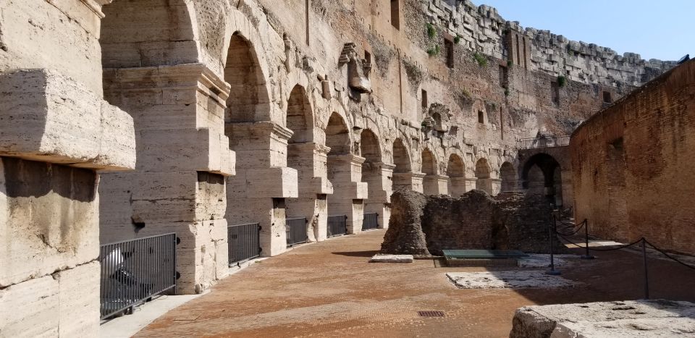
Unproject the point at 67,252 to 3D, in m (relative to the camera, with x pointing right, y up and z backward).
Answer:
(-1.59, -0.47, -3.05)

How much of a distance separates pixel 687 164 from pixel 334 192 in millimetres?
8935

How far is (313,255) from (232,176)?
2.10 meters

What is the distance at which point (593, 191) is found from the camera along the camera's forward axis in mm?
13445

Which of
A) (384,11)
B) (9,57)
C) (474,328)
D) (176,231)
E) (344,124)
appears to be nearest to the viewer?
(9,57)

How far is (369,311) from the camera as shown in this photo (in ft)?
17.6

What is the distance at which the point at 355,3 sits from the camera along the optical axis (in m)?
17.5

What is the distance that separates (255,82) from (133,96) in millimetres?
3065

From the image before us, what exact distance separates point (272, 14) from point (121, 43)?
14.4 feet

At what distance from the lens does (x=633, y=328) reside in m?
3.12

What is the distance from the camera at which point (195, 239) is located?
20.9 feet

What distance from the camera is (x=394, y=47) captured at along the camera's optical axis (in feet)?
67.3

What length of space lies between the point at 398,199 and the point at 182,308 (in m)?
5.41

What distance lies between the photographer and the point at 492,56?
28750 mm

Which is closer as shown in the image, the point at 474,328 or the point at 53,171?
the point at 53,171

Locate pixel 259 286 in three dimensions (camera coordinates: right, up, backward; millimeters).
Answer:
(-1112, -1492, -6785)

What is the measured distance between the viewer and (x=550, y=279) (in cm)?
696

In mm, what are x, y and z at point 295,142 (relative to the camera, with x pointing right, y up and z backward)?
(-1204, 606, -12484)

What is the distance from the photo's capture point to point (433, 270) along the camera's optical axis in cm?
812

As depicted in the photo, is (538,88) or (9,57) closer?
(9,57)

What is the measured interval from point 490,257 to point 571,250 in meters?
2.50

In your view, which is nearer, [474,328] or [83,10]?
[83,10]

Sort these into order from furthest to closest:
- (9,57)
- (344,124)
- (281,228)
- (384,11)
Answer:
(384,11) > (344,124) > (281,228) > (9,57)
